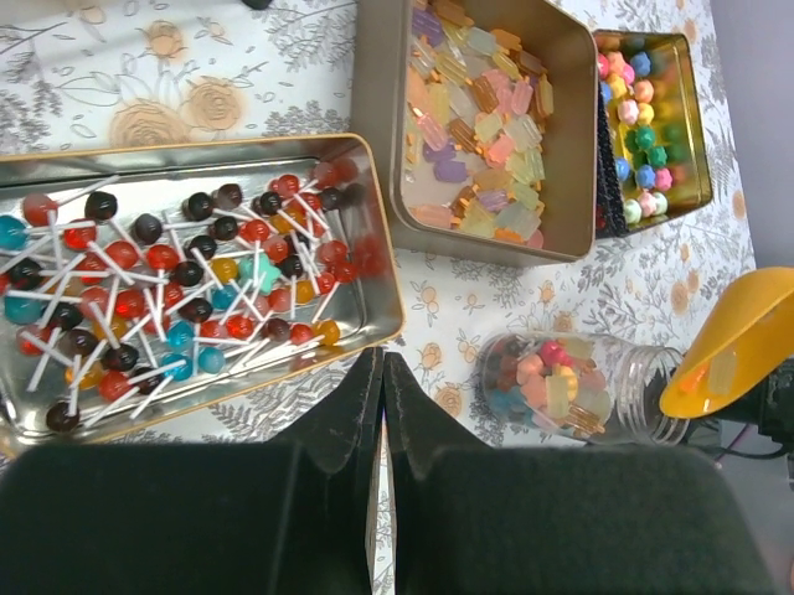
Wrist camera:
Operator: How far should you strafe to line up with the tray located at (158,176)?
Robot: Looks like 4.6in to the left.
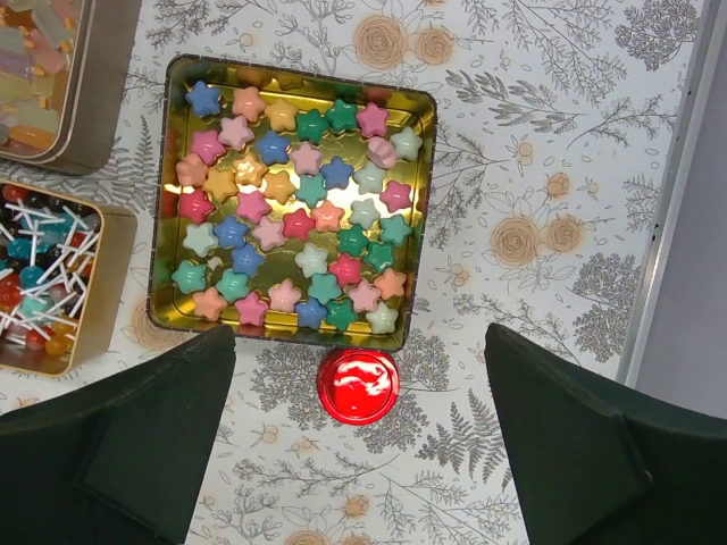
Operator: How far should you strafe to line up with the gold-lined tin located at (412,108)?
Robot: Looks like 1.3in to the right.
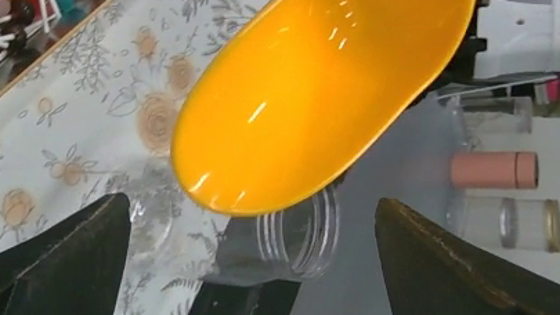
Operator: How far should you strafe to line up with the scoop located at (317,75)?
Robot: Looks like 0.9in to the right.
